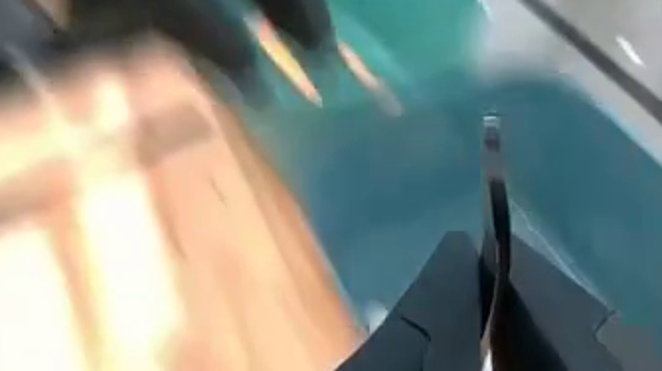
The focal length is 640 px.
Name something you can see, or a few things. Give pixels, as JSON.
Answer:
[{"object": "silver fork", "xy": [491, 216]}]

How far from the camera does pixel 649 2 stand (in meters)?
2.089

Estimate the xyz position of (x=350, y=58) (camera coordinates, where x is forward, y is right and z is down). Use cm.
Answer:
(60.0, 2.0, -12.0)

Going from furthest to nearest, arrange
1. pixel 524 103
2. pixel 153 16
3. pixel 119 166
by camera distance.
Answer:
1. pixel 119 166
2. pixel 524 103
3. pixel 153 16

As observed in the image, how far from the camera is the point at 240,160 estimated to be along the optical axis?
1.753ft

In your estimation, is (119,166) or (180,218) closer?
(180,218)

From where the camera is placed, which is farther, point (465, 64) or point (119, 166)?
point (119, 166)

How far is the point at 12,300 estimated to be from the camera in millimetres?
465

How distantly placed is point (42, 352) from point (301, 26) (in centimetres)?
35.2

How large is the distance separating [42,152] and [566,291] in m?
0.548

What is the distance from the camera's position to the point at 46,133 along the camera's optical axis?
1.890 feet

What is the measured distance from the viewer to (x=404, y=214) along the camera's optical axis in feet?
1.442

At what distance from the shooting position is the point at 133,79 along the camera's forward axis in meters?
0.615

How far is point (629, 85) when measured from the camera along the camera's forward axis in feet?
5.981

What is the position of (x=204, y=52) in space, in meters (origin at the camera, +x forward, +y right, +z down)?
(0.151, -0.028, -0.031)

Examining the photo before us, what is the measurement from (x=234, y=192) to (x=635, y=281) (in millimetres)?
298

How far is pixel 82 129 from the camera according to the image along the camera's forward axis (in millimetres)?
576

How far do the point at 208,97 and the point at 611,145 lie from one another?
1.181 ft
